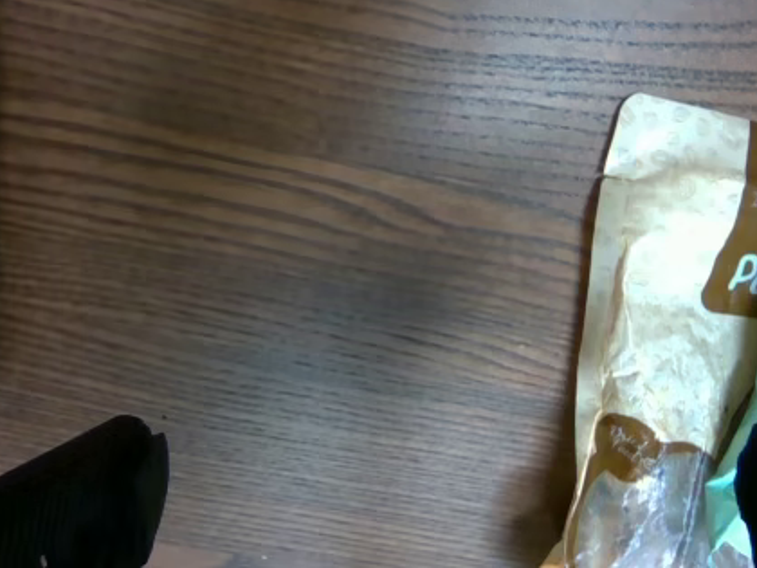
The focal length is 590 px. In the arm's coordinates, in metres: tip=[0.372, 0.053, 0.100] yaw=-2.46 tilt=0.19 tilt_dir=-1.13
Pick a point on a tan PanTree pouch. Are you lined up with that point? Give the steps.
Tan PanTree pouch: at (712, 177)
Where the gripper would land: (418, 259)
Offset right in the image ≈ 0.094 m
Offset up in the image ≈ 0.030 m
Image right, in the arm's axes = (cos(yaw), sin(yaw)) = (cos(-2.46), sin(-2.46)) = (-0.777, -0.630)
Image up, in the arm's axes = (-sin(yaw), cos(yaw)) = (0.630, -0.777)
Move = offset right · image right + offset up · image up = 0.094 · (-0.777, -0.630) + 0.030 · (0.630, -0.777) = (-0.054, -0.083) m
Target = tip + move = (0.372, 0.053) + (-0.054, -0.083) = (0.318, -0.030) m
Distance to move = √((-0.054)² + (-0.083)²) = 0.099 m
Lined up (within 0.02 m)? 0.099 ≥ 0.02, so no
